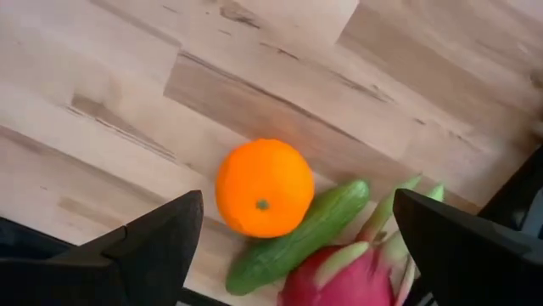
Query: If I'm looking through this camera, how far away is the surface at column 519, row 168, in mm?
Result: approx. 241 mm
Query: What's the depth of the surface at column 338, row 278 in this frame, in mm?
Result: approx. 211 mm
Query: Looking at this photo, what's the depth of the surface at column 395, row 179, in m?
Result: approx. 0.248 m
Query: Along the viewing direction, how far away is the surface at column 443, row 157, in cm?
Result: approx. 23.9 cm
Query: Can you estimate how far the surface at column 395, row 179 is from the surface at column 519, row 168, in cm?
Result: approx. 10.8 cm
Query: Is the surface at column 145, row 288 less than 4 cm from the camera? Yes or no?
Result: no
